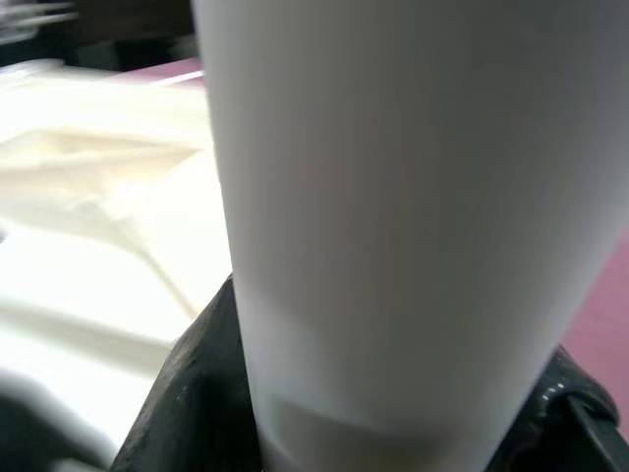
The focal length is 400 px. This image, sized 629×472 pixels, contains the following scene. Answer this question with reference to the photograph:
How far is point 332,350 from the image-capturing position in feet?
0.192

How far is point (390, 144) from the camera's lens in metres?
0.044

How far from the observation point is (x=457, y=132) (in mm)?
42

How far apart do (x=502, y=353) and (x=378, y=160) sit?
1.33 inches

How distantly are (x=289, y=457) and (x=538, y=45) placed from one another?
0.062 m

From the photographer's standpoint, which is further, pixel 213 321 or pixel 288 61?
pixel 213 321

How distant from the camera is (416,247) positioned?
49 mm

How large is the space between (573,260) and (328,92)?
0.037 m

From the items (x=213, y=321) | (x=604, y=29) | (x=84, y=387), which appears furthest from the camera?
(x=84, y=387)

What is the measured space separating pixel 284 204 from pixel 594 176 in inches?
1.41

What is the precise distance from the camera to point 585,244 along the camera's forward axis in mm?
50

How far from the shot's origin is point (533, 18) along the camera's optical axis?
0.037 m

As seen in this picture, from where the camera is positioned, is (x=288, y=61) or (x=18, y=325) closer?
(x=288, y=61)

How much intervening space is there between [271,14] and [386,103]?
0.050ft

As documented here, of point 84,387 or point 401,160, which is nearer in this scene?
point 401,160

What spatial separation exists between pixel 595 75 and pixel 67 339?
23.9 cm

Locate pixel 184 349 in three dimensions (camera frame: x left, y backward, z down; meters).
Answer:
(0.021, -0.062, 0.019)

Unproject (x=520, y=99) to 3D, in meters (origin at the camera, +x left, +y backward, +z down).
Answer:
(-0.020, -0.040, -0.013)

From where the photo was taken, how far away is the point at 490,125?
41 mm

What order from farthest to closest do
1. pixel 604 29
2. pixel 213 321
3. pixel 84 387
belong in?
pixel 84 387
pixel 213 321
pixel 604 29

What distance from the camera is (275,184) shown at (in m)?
0.050

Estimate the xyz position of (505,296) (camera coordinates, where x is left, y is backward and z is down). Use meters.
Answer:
(-0.024, -0.051, 0.009)

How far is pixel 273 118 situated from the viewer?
47 mm
